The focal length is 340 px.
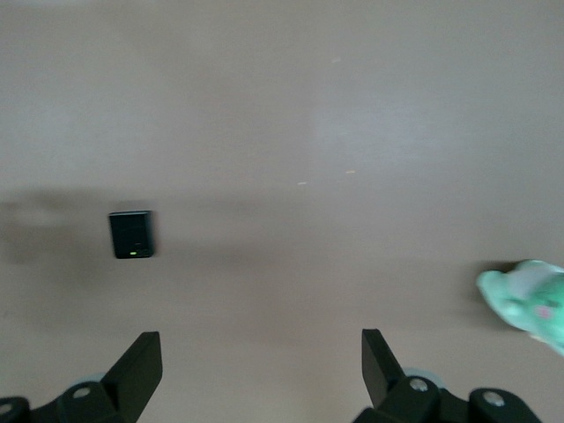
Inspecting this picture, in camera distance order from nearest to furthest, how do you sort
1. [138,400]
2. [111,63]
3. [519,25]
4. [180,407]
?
1. [138,400]
2. [519,25]
3. [111,63]
4. [180,407]

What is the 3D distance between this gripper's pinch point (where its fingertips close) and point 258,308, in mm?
467

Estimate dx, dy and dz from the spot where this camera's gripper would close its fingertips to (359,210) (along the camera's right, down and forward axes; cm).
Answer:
(13.8, -6.4, 41.0)

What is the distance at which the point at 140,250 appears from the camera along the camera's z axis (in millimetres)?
604

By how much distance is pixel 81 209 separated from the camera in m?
0.616

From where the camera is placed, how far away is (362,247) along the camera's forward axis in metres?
0.582

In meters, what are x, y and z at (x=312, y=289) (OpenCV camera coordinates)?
(0.050, 0.135, 0.602)

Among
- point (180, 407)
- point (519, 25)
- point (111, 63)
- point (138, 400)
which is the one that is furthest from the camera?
point (180, 407)

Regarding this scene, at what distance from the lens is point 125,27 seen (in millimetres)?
560

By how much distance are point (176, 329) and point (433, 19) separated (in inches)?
26.80

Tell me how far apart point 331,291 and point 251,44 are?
434 mm

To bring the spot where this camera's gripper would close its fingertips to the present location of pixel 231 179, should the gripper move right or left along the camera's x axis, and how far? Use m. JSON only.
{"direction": "left", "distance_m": 0.080}

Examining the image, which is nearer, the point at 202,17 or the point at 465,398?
the point at 202,17

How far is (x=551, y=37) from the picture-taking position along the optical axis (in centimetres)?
50.7

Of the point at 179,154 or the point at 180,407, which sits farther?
the point at 180,407

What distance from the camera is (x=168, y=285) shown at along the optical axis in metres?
0.624

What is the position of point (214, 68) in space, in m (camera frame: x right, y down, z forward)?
(-0.114, -0.238, 0.558)

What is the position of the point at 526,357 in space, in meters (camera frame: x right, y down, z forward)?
(0.420, 0.250, 0.585)

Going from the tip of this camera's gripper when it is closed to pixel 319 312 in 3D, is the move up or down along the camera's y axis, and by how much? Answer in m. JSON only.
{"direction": "down", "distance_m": 0.117}

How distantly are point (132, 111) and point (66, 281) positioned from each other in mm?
347

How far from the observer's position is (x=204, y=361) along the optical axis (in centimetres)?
64.2

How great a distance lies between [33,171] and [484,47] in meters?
0.789

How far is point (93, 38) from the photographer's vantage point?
568mm

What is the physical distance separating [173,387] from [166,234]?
303mm

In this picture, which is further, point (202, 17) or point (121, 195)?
point (121, 195)

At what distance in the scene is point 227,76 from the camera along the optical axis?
0.558 m

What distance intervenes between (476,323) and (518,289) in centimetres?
13.0
